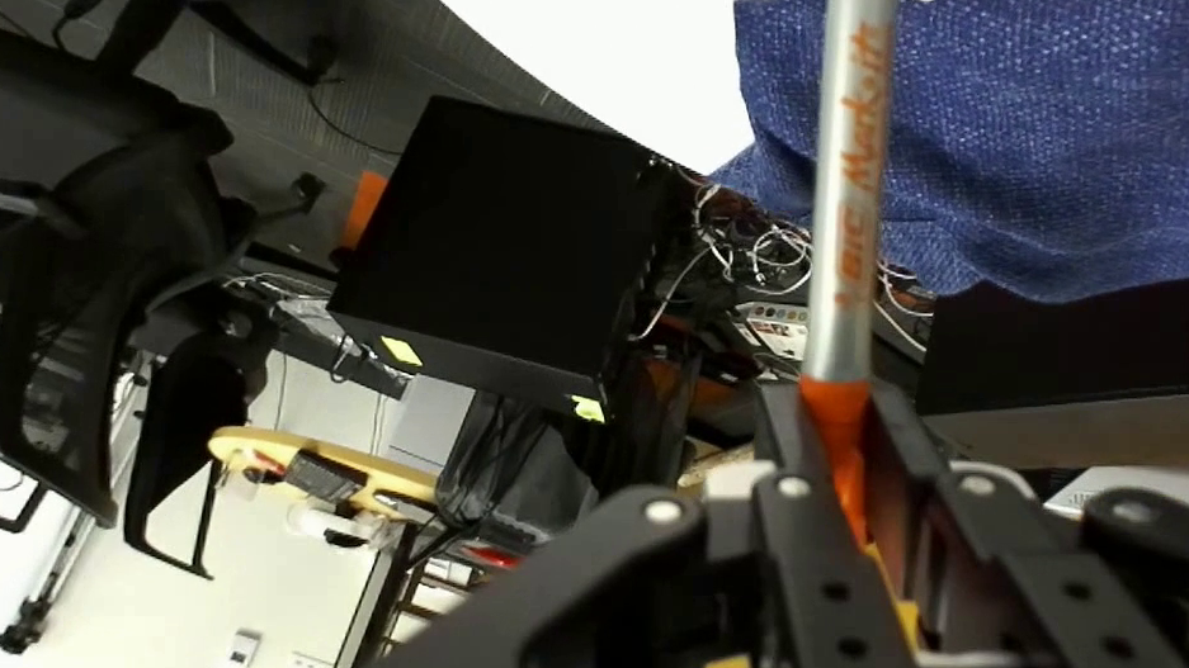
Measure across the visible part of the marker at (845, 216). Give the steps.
Real span ~ 1.1 cm
Edge pixels: (814, 215), (879, 219)
Span in the image = sqrt((879 - 814)**2 + (219 - 215)**2) = 65 px
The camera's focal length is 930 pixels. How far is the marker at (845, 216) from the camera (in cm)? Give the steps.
Depth = focal length * real span / span in the image = 930 * 1.1 / 65 = 15.7 cm
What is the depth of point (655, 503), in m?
0.121
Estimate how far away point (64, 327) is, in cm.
133.2
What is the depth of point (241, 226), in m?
1.704
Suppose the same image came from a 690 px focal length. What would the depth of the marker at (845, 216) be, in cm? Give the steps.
Depth = focal length * real span / span in the image = 690 * 1.1 / 65 = 11.7 cm
